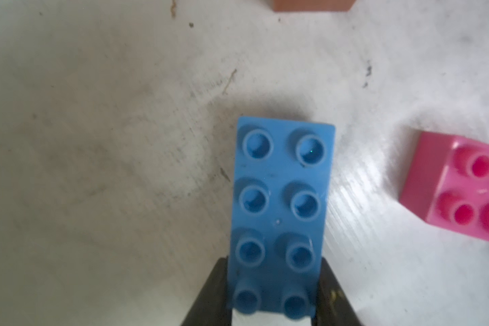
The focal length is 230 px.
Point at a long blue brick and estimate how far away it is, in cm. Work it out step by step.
Location: (284, 150)
Edge pixels: (231, 214), (324, 222)
Size in the image = √((324 − 231)² + (222 − 214)²) = 93 px
Real size ≈ 3.2 cm
Distance from the camera = focal length × real size ÷ size in the image = 230 × 3.2 ÷ 93 = 7.9 cm
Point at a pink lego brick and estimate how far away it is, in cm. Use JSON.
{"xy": [469, 181], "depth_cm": 8.0}
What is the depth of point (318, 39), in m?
0.094
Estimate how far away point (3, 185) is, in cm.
10.6
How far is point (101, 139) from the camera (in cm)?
10.2
